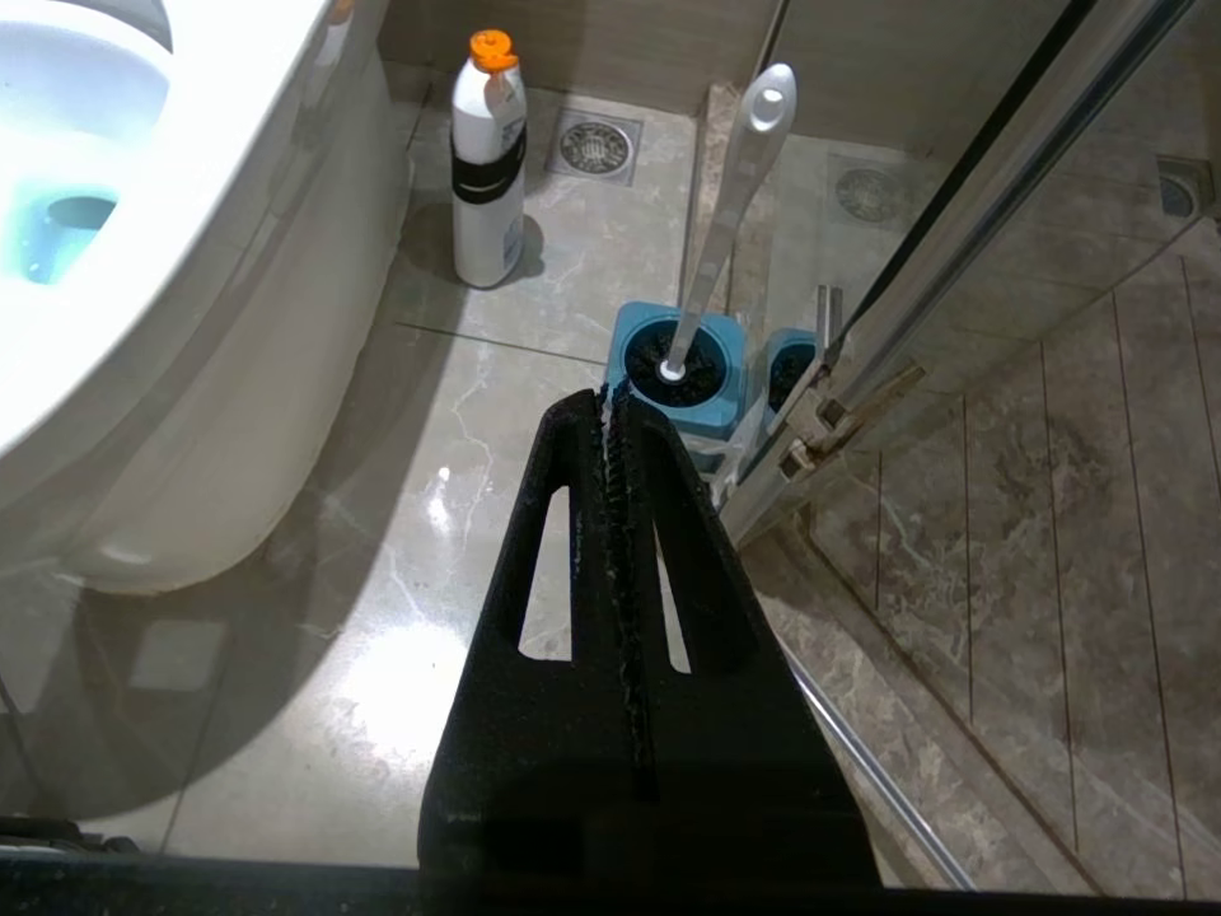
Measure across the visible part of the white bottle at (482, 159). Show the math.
True span ≈ 6.6 cm
Edge pixels: (450, 159), (524, 159)
Span in pixels = 524 - 450 = 74 px
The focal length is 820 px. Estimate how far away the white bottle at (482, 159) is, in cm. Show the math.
Depth = focal length * true span / span in pixels = 820 * 6.6 / 74 = 73.1 cm
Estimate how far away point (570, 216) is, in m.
0.904
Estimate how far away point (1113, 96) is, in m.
0.239
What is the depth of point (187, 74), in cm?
41.2
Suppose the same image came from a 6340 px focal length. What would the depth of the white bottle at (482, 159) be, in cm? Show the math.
Depth = focal length * true span / span in pixels = 6340 * 6.6 / 74 = 565.5 cm
